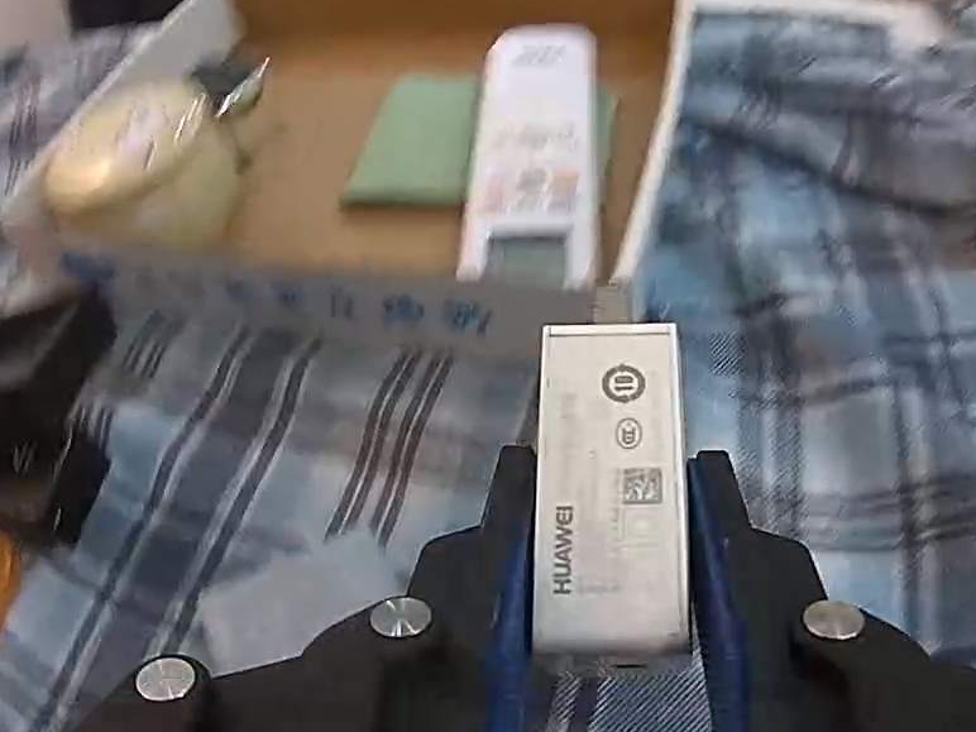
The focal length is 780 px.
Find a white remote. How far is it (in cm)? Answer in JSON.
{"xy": [532, 147], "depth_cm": 25.7}
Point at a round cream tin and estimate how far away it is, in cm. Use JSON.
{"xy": [139, 175], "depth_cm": 22.5}
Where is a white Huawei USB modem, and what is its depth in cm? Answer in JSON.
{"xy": [613, 440], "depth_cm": 10.4}
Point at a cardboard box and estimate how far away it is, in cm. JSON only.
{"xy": [355, 301], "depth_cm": 21.1}
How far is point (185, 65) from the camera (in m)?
0.327
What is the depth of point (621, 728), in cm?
14.6
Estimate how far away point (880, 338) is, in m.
0.220
